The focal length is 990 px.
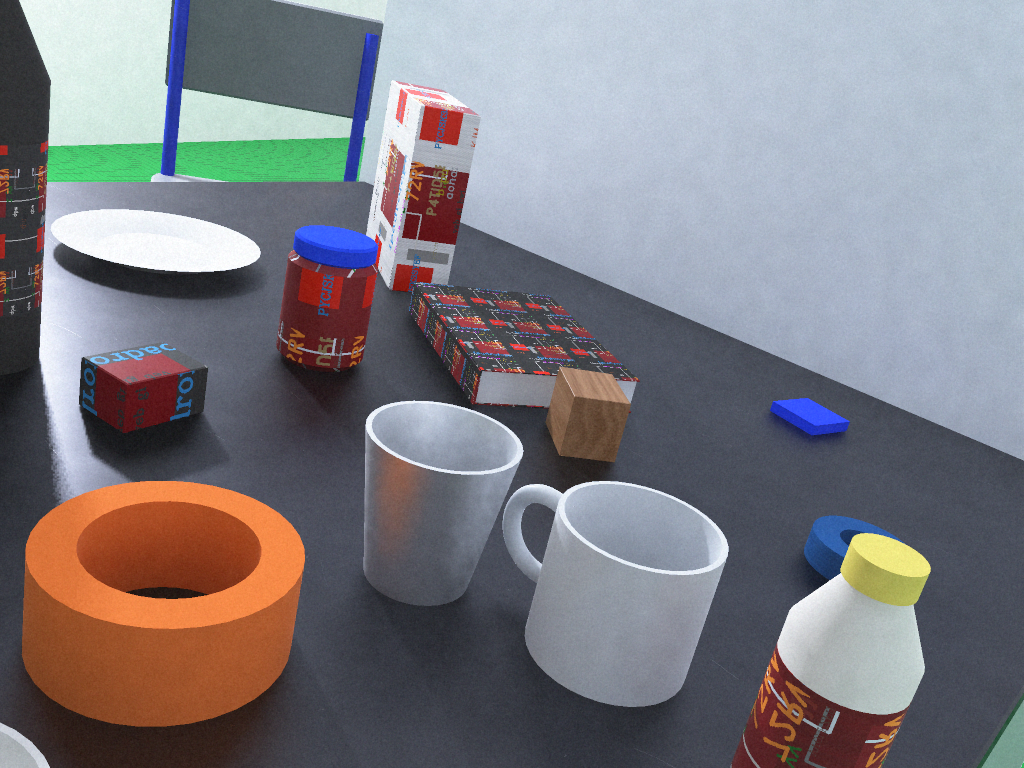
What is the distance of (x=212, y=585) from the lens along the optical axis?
0.480m

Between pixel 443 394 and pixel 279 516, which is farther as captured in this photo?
pixel 443 394

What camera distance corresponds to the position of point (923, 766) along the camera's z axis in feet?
1.572

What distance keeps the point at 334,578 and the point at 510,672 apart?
10.7 centimetres

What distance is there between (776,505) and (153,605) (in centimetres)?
46.5

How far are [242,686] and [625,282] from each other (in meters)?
0.834

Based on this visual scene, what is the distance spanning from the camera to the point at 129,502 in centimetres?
45.5

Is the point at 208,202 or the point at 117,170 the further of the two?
the point at 117,170

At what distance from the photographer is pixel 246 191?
1227 millimetres

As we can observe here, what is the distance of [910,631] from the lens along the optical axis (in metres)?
0.377

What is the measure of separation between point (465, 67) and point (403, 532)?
0.920m

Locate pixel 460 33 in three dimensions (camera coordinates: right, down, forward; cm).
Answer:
(-6.6, -44.9, 127.2)

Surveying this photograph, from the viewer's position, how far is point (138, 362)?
0.628 meters

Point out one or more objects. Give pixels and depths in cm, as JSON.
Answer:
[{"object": "block", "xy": [587, 414], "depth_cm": 70.5}, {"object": "tile", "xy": [809, 416], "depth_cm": 87.9}]

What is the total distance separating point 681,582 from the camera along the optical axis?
44.9 cm

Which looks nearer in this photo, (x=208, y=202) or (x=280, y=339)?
(x=280, y=339)

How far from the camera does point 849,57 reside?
967 mm

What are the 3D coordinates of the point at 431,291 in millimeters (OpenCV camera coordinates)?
(-74, -85, 912)
